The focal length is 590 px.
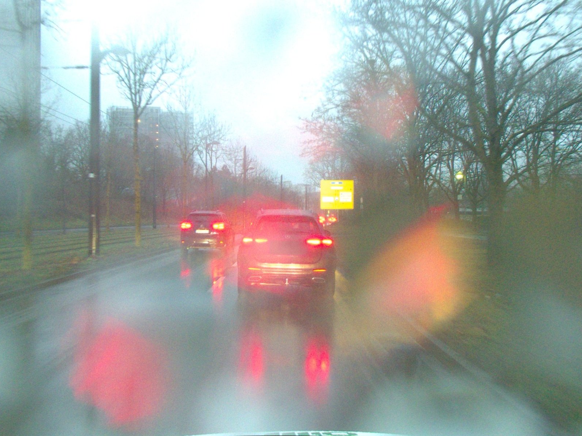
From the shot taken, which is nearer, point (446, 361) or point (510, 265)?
point (446, 361)

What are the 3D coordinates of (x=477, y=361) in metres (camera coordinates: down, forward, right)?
(1.36, 5.87, 1.85)

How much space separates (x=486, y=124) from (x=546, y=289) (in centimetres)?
657

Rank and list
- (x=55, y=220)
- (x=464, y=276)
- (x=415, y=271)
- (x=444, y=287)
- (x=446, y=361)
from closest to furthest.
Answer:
(x=446, y=361) → (x=444, y=287) → (x=464, y=276) → (x=415, y=271) → (x=55, y=220)

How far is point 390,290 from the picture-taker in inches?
428

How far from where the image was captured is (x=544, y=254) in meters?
20.1

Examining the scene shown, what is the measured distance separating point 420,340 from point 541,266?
31.9 ft

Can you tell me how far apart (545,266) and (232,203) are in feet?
32.4

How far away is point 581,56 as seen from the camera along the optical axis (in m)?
9.97

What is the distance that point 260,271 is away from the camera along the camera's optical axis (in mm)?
10100

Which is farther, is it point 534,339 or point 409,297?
point 409,297

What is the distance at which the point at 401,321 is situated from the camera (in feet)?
28.8

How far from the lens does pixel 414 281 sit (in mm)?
12604

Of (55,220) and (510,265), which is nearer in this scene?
(510,265)

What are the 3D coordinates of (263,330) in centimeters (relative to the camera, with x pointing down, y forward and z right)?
(183, 1001, -46)

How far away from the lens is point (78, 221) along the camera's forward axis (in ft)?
221

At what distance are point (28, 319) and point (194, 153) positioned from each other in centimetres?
2111

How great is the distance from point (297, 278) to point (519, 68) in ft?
26.5

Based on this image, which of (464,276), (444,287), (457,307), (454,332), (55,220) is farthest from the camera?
(55,220)

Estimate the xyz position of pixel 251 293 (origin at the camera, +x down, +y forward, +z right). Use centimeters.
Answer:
(124, 1012, -68)

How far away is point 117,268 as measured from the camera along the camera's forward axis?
16297mm

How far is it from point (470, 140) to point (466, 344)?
13389 millimetres

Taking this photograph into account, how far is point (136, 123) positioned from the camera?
23.1m
